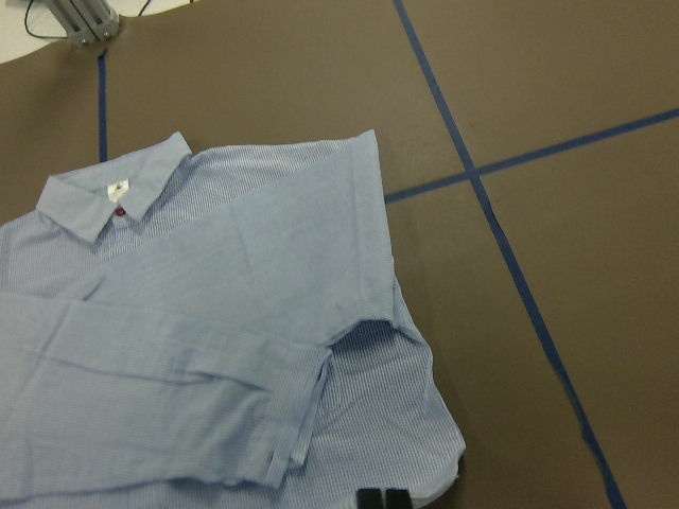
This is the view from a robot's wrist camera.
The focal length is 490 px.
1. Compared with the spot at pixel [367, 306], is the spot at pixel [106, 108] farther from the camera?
Yes
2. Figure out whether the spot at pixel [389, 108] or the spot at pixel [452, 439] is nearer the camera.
spot at pixel [452, 439]
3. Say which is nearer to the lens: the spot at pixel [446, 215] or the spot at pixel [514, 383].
spot at pixel [514, 383]
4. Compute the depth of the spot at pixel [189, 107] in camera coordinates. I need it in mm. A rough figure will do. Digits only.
604
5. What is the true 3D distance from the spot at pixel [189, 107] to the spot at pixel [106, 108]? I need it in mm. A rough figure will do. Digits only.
115
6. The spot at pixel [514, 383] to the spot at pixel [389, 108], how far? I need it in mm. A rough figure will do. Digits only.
320
